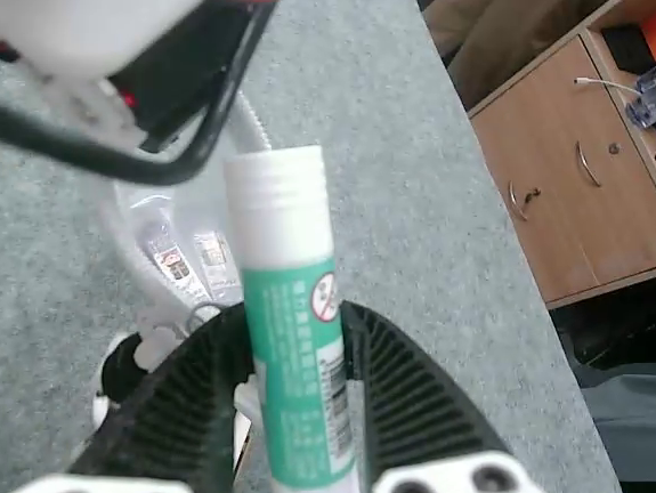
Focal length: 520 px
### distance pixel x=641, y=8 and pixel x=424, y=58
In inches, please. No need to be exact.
29in

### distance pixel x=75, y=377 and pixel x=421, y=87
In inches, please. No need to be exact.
15in

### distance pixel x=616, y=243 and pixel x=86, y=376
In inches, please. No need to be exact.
42in

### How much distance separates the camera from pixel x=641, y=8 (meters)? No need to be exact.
0.98m

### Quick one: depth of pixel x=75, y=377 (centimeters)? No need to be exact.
27cm

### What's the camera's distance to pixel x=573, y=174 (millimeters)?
1074mm

